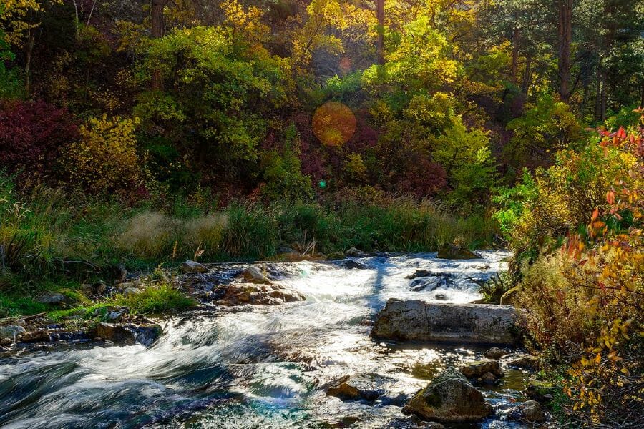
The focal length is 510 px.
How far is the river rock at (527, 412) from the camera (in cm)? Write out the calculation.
Opposite edges: (503, 412), (545, 414)
Actual size ≈ 33.4 cm
Size in the image = √((545 − 503)² + (414 − 412)²) = 42 px
Distance = focal length × actual size ÷ size in the image = 510 × 33.4 ÷ 42 = 405.6 cm
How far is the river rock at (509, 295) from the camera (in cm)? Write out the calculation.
Opposite edges: (499, 303), (519, 284)
Actual size ≈ 39.9 cm
Size in the image = √((519 − 499)² + (303 − 284)²) = 28 px
Distance = focal length × actual size ÷ size in the image = 510 × 39.9 ÷ 28 = 726.8 cm
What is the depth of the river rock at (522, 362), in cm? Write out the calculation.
Opposite edges: (505, 360), (539, 363)
Actual size ≈ 35.0 cm
Size in the image = √((539 − 505)² + (363 − 360)²) = 34 px
Distance = focal length × actual size ÷ size in the image = 510 × 35.0 ÷ 34 = 525.0 cm
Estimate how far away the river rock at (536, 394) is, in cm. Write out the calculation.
Opposite edges: (523, 391), (553, 397)
Actual size ≈ 26.0 cm
Size in the image = √((553 − 523)² + (397 − 391)²) = 31 px
Distance = focal length × actual size ÷ size in the image = 510 × 26.0 ÷ 31 = 427.7 cm
